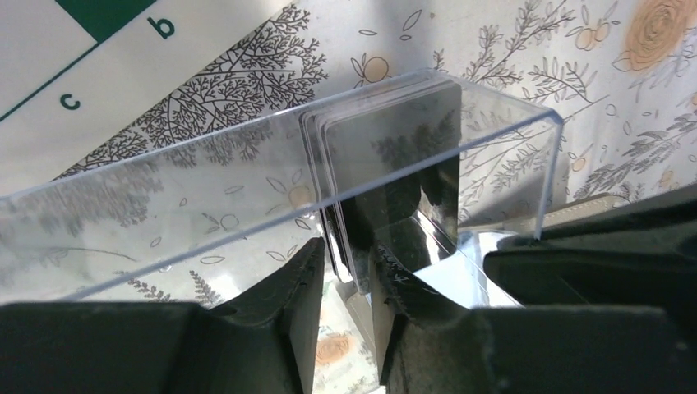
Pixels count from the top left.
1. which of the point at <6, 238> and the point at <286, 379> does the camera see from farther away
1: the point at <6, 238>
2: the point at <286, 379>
1
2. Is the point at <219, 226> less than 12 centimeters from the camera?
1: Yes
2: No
2
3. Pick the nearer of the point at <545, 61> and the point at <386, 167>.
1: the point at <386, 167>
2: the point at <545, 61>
1
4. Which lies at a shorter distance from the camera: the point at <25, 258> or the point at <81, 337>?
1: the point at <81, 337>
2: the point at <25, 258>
1
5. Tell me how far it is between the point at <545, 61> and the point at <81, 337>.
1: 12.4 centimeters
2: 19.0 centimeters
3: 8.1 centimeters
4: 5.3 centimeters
2
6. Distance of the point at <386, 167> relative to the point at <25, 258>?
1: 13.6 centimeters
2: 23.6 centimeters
1
